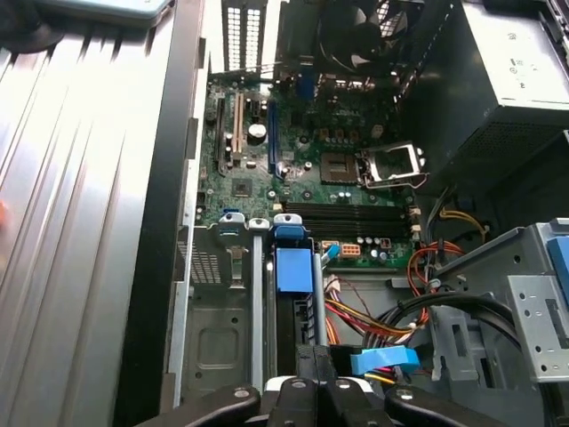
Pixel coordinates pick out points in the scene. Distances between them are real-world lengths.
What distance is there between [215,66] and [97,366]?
0.350 m

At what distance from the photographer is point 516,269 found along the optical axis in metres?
0.250

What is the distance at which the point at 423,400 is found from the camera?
104 mm

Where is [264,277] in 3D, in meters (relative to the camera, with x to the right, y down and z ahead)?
(-0.012, 0.036, 0.213)

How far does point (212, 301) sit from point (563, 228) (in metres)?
0.287

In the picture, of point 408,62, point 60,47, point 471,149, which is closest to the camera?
point 471,149

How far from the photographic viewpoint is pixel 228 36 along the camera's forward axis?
39.3 cm

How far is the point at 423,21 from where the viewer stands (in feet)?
1.189

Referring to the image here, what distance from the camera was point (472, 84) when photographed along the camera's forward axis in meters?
0.315

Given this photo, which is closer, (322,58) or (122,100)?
(322,58)

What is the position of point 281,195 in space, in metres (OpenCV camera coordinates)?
(-0.003, -0.024, 0.380)

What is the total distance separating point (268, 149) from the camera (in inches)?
16.00

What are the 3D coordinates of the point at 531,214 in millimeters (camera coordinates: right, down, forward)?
(262, -3, 369)

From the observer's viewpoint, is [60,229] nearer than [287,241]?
No

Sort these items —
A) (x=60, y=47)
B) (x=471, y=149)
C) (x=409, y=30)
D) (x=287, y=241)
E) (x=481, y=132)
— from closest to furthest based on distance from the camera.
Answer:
(x=287, y=241)
(x=481, y=132)
(x=471, y=149)
(x=409, y=30)
(x=60, y=47)

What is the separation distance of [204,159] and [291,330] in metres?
0.248

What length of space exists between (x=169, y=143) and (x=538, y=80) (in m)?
0.310

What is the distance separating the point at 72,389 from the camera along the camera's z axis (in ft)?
0.990

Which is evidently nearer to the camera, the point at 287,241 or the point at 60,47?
the point at 287,241

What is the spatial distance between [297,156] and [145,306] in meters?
0.276

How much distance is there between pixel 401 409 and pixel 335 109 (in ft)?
1.290

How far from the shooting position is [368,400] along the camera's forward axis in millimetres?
106

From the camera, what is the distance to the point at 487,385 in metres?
0.332
